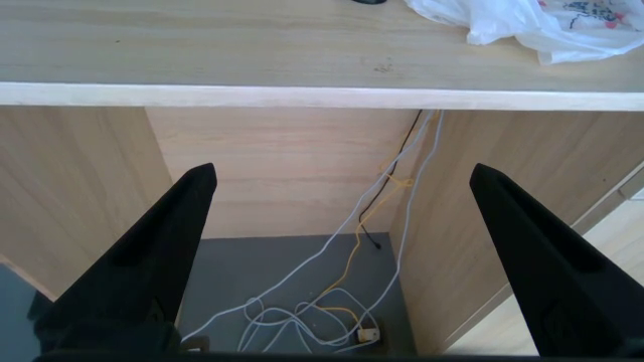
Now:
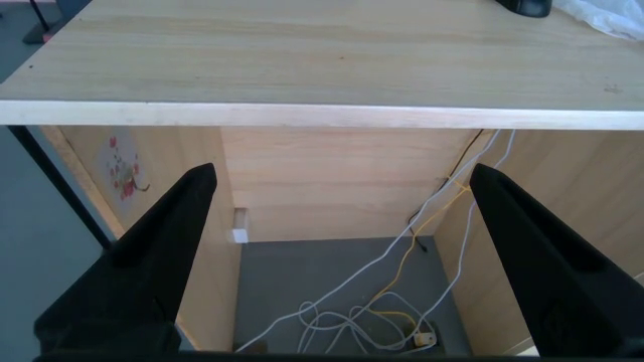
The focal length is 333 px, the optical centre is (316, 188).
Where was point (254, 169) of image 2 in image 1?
[191, 164]
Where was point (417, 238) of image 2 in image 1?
[369, 235]
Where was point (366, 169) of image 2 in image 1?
[306, 164]
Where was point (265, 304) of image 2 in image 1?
[210, 298]
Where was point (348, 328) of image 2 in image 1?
[292, 323]
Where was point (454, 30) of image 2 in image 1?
[266, 16]
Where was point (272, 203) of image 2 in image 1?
[217, 199]
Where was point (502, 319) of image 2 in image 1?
[437, 315]
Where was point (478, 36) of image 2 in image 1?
[288, 21]
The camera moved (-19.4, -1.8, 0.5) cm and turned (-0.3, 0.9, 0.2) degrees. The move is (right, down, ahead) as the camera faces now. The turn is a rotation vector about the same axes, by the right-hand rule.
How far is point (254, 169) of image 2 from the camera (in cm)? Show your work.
Match in image 1: (191, 164)
Lens distortion: small
Without the rotation = (191, 164) rotated by (0.3, -0.9, -0.2) degrees = (185, 163)
Shift in x = 185 − 254 = -69 px
Pixels from centre = 185 − 316 = -131 px
Depth = (focal length × move right − pixels from centre × move ahead) / shift = (333 × (-19.4) − (-131) × 0.5) / (-69) = (-6460.2 − (-65.5)) / (-69) = -6394.7 / (-69) = 92.7 cm
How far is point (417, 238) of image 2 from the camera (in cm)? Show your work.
Match in image 1: (369, 235)
Lens distortion: small
Without the rotation = (369, 235) rotated by (0.3, -0.9, -0.2) degrees = (364, 233)
Shift in x = 364 − 417 = -53 px
Pixels from centre = 364 − 316 = 48 px
Depth = (focal length × move right − pixels from centre × move ahead) / shift = (333 × (-19.4) − 48 × 0.5) / (-53) = (-6460.2 − 24) / (-53) = -6484.2 / (-53) = 122.3 cm
